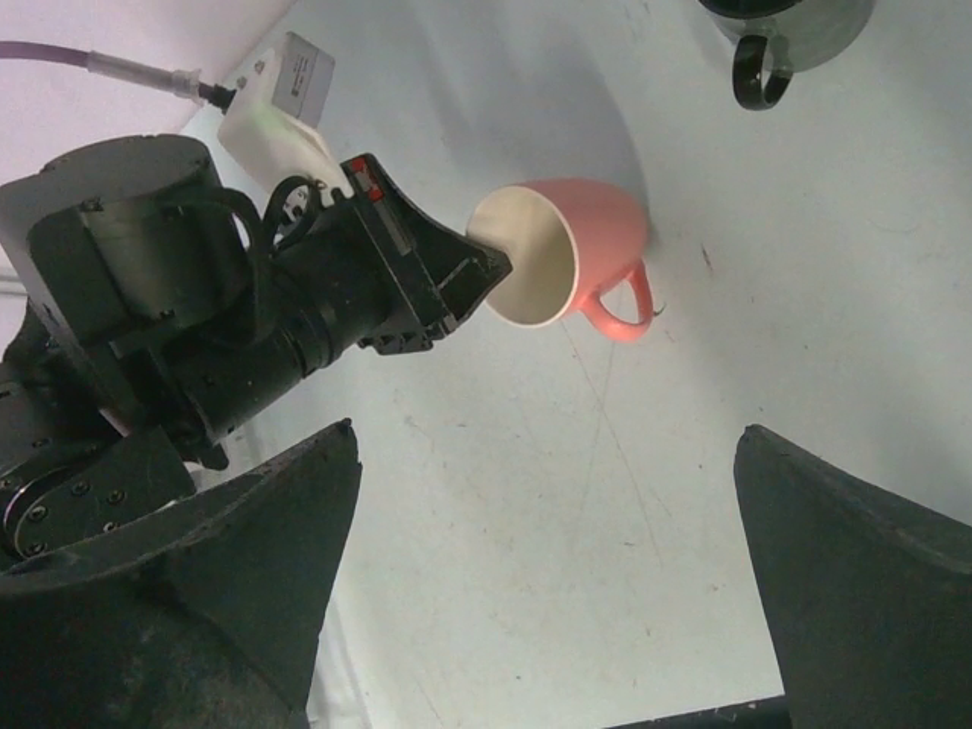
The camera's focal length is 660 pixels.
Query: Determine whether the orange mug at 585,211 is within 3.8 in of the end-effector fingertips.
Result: no
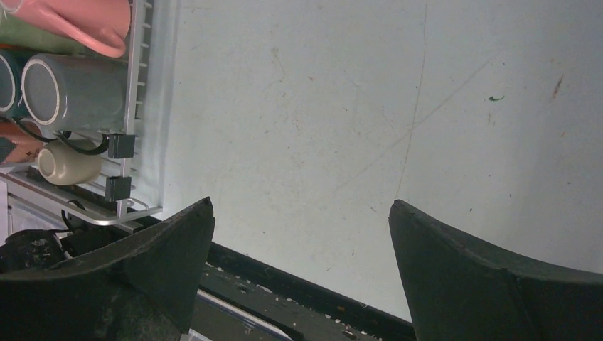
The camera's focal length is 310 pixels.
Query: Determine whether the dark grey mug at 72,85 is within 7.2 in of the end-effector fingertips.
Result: no
